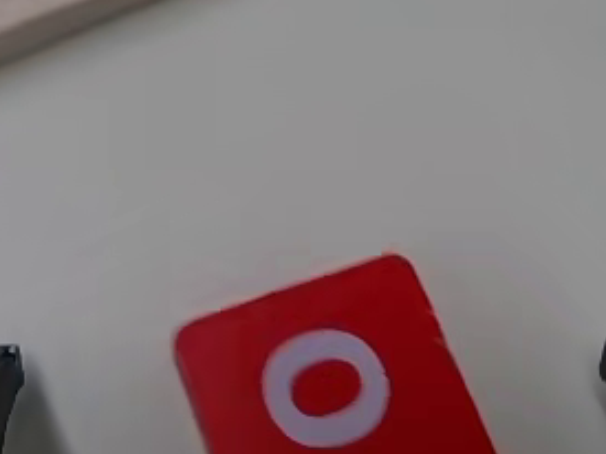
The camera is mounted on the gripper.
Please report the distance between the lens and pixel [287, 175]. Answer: 11.8 cm.
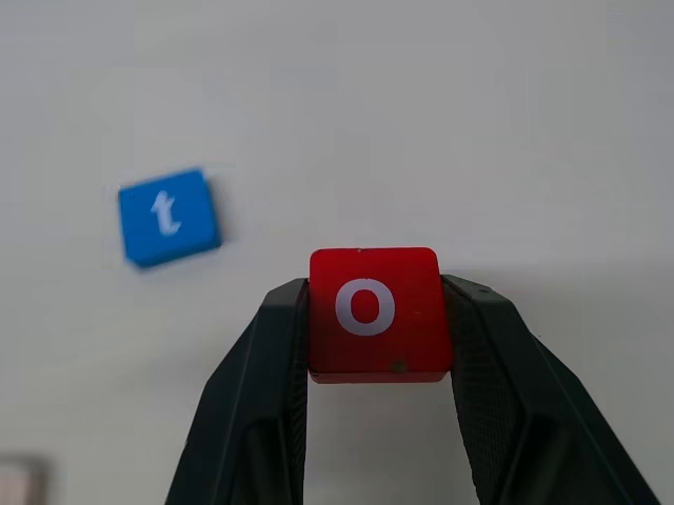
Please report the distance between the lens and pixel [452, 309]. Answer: 8.7 cm.
